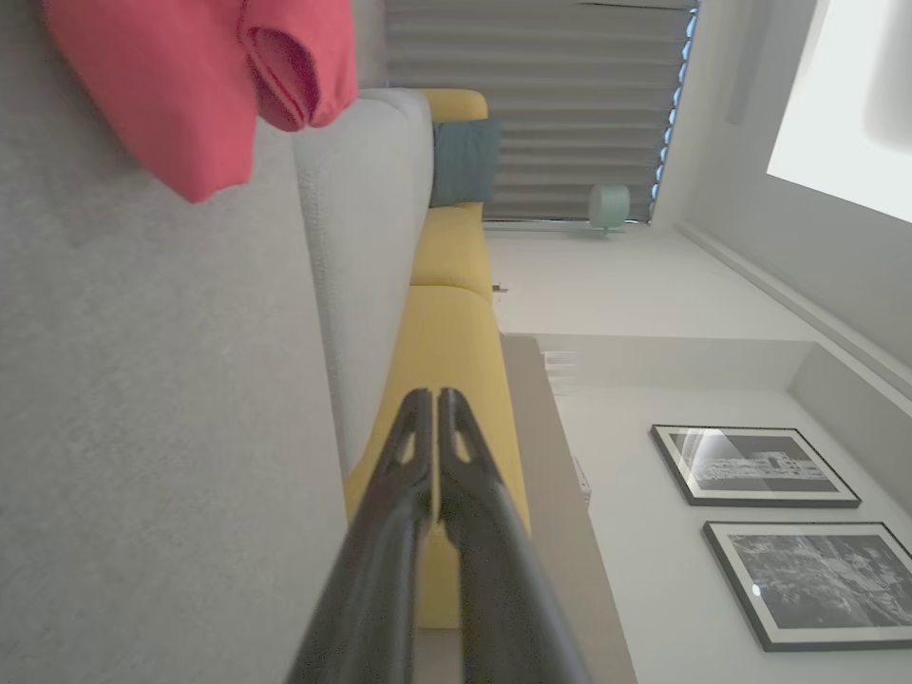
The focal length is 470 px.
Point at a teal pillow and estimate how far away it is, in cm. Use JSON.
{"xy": [465, 139], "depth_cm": 258.2}
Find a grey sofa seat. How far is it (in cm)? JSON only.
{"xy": [85, 500], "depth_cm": 15.8}
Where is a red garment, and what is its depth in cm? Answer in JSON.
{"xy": [178, 60], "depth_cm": 13.8}
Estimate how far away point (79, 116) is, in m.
0.149
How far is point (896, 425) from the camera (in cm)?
164.3
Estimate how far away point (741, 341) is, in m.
2.089
